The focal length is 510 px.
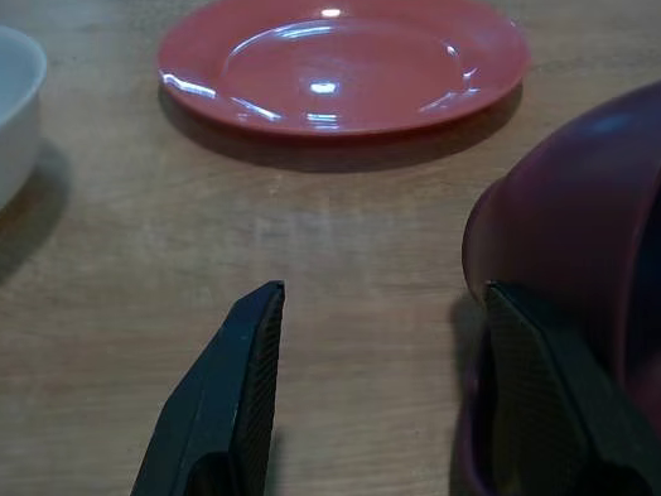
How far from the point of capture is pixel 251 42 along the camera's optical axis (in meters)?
0.313

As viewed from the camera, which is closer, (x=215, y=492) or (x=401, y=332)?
(x=215, y=492)

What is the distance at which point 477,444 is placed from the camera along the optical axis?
120 millimetres

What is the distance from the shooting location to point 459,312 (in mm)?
167

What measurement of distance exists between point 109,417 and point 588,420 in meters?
0.125

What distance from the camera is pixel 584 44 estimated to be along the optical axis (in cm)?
31.2

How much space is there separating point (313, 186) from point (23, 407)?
128mm

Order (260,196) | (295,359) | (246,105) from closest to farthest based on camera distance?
1. (295,359)
2. (260,196)
3. (246,105)

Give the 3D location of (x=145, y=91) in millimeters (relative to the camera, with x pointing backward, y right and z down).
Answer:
(-281, -103, -87)

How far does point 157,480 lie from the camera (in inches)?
2.47

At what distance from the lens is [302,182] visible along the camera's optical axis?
218 mm

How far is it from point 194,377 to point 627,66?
31.1cm

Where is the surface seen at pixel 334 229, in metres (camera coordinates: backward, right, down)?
(-0.197, 0.002, -0.007)

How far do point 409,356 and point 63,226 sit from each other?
14.3cm

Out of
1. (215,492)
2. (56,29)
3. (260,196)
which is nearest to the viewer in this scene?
(215,492)

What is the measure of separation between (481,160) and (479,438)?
0.453 feet

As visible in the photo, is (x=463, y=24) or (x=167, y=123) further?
(x=463, y=24)

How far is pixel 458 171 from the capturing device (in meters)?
0.221

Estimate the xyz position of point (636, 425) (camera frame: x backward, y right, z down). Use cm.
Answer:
(-6.8, 4.0, 2.4)

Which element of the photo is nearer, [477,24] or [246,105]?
[246,105]

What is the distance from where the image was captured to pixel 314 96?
0.873 ft

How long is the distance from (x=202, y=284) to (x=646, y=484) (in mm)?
144

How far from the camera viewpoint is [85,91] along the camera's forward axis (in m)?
0.284
